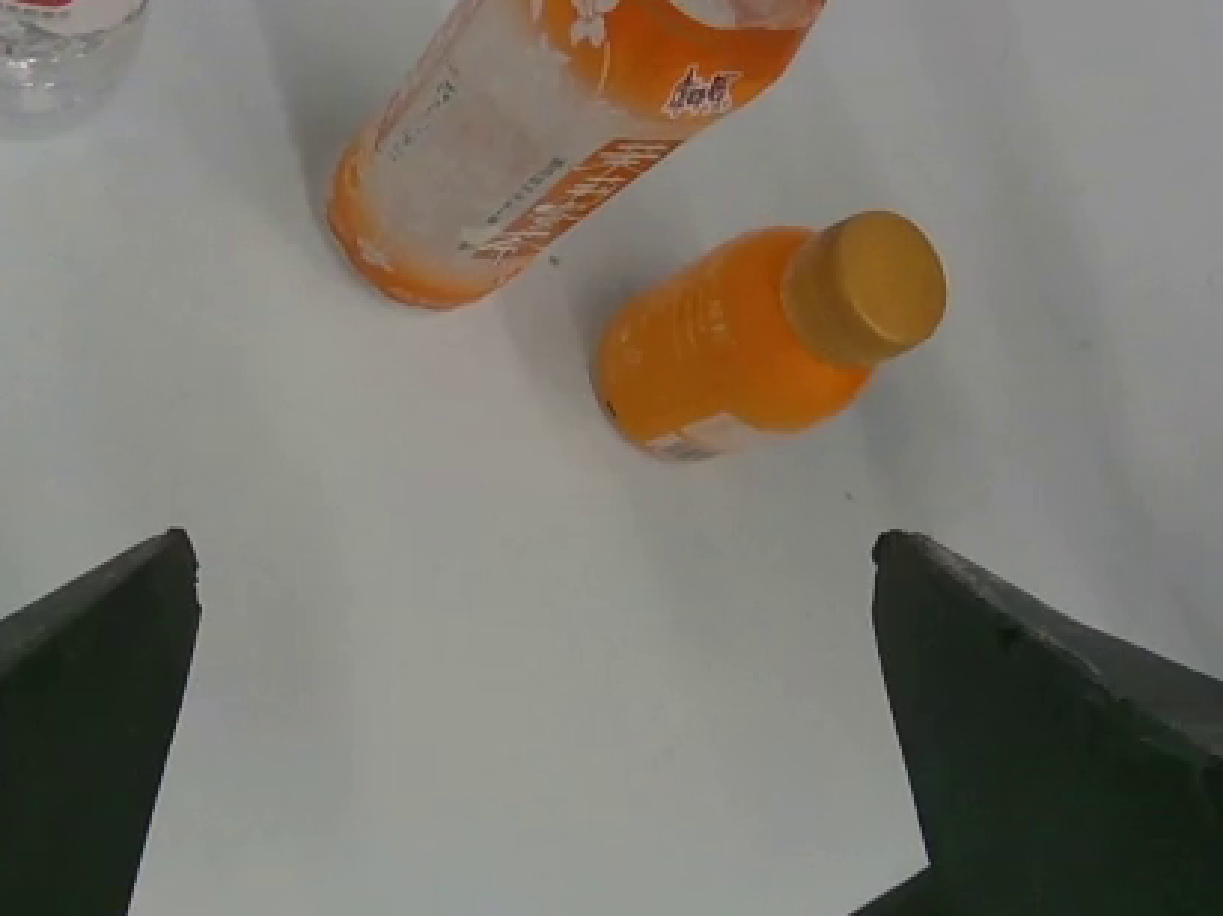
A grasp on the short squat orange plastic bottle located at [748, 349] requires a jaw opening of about 6 cm.
